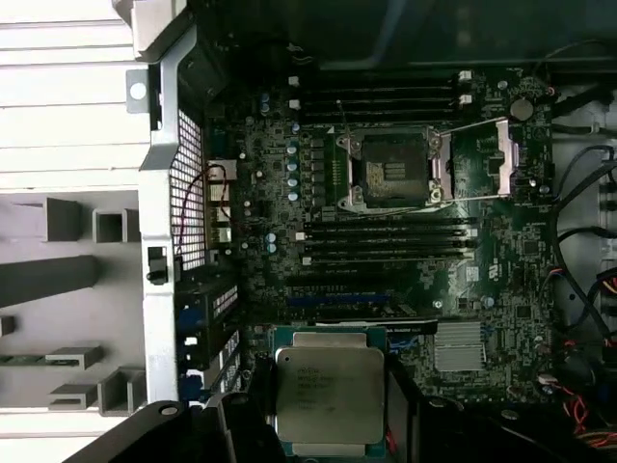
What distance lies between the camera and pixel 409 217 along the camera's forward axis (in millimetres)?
343

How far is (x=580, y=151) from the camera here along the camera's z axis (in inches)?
13.65

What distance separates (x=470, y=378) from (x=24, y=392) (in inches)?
16.72

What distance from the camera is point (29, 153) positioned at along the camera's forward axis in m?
0.369

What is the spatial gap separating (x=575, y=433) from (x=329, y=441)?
0.292 meters

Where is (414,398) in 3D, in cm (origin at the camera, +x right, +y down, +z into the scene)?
(3.5, 5.2, 12.2)

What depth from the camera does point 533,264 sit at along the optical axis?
0.341 metres

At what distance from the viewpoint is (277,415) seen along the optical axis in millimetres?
153

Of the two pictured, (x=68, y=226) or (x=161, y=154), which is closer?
(x=161, y=154)

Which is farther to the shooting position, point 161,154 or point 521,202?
point 521,202

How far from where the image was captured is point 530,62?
33.5cm

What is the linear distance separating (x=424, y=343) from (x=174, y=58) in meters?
0.298

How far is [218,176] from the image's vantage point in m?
0.315

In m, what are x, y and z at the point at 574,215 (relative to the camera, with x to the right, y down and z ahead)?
(0.247, -0.022, 0.350)

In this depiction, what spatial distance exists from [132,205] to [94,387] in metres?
0.175

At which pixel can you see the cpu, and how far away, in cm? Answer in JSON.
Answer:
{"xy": [328, 391], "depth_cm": 15.1}

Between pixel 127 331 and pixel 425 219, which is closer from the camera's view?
pixel 425 219

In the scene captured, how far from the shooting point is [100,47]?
36.5 cm
